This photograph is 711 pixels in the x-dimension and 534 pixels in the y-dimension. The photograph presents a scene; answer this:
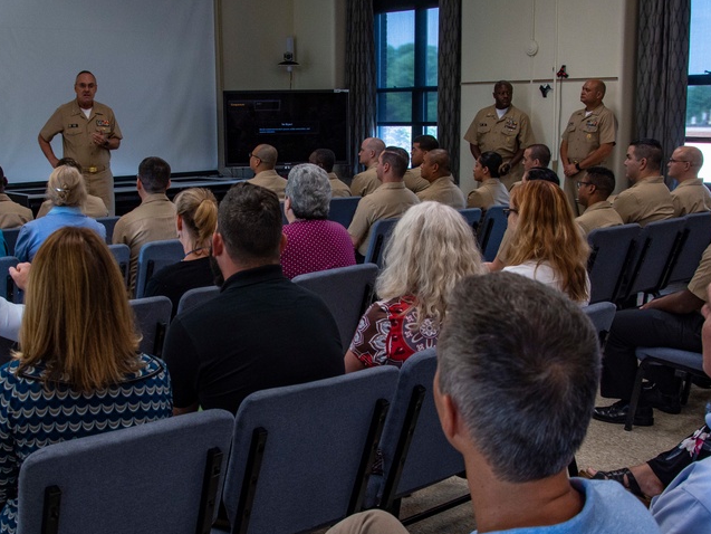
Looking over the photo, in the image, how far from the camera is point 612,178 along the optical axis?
5.65 metres

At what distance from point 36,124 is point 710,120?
21.5 feet

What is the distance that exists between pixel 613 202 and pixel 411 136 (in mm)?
4925

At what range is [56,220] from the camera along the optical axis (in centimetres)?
447

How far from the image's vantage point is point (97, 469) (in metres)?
1.81

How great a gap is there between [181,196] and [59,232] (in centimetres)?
167

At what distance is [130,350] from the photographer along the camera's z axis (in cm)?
207

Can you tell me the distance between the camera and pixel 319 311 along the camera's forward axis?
258cm

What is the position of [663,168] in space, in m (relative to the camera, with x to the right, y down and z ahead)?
(2.76, -0.89, 8.27)

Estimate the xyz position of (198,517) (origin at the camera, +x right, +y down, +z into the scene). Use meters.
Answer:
(-0.38, 0.60, 2.07)

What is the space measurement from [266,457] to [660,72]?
277 inches

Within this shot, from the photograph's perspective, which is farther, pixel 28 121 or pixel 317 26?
pixel 317 26

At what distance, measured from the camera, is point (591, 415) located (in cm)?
121

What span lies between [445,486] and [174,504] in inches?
71.3

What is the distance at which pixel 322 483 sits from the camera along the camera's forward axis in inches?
92.7

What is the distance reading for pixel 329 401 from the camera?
221 centimetres

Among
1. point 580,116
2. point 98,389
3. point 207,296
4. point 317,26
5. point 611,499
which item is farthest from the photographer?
point 317,26

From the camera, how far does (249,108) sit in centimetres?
1022

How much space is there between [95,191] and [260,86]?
3.37 meters

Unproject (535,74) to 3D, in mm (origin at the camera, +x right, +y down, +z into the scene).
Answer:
(1759, -1894, 8967)

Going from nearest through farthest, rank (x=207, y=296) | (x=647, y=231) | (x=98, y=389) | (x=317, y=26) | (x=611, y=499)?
1. (x=611, y=499)
2. (x=98, y=389)
3. (x=207, y=296)
4. (x=647, y=231)
5. (x=317, y=26)

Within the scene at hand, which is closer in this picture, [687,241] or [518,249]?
[518,249]

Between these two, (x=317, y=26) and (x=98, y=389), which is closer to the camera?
(x=98, y=389)
